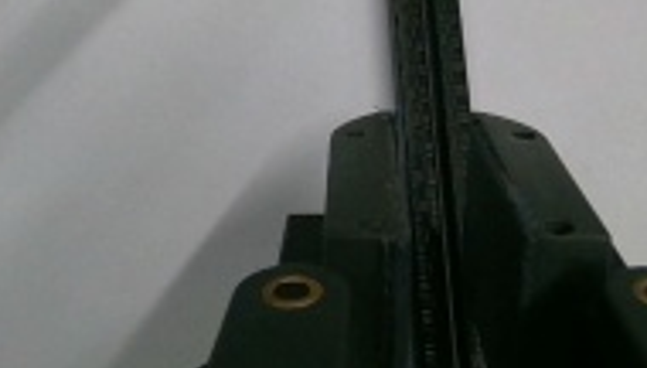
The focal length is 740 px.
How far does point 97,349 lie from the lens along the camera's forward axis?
4.28 inches

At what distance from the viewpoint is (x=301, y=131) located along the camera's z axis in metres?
0.125

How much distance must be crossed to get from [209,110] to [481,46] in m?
0.052

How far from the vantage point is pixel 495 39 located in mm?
137

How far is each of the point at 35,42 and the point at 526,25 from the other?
8.9 cm

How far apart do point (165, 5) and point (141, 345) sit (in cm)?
6.0

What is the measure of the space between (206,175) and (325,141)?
0.020 meters

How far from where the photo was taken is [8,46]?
12.6cm

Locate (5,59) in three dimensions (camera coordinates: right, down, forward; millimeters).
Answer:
(-53, -21, 125)

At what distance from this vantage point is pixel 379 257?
7.5 cm

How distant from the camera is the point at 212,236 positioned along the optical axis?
0.383 feet

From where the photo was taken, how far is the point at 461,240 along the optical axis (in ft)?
0.315

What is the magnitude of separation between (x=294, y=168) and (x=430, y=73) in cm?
2.8

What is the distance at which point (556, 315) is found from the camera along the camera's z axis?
7.4 cm

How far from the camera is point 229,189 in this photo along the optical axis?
12.0cm

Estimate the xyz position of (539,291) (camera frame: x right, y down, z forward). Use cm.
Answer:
(2.2, 1.1, 7.3)

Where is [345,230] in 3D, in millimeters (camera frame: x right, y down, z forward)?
(2, 5, 77)

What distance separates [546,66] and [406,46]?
3.1 cm

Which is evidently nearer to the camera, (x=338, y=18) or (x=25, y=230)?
(x=25, y=230)

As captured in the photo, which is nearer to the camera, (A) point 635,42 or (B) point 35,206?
(B) point 35,206
